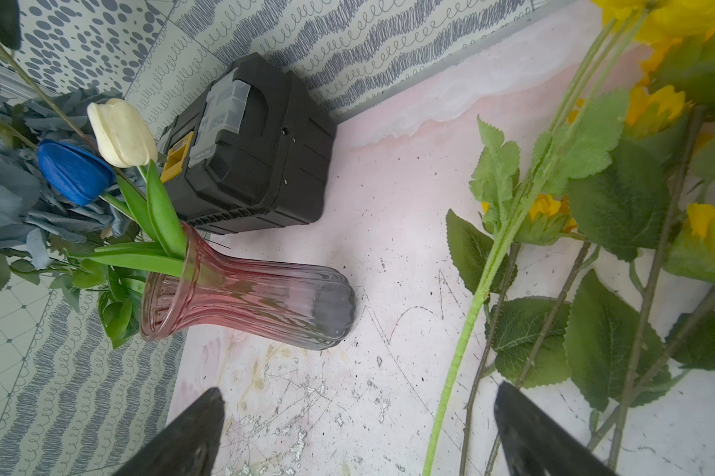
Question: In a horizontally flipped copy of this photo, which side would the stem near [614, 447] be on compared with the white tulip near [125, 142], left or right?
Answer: Left.

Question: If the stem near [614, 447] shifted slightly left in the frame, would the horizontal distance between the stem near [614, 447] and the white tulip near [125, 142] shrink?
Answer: Yes.

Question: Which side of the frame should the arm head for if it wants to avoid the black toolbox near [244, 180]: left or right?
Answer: Right.

